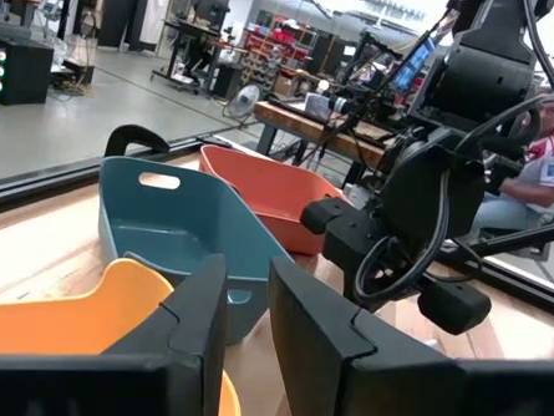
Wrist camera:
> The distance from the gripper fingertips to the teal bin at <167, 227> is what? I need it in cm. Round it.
~38 centimetres.
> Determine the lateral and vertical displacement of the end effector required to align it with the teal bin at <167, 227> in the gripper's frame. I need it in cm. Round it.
7 centimetres left and 13 centimetres down.
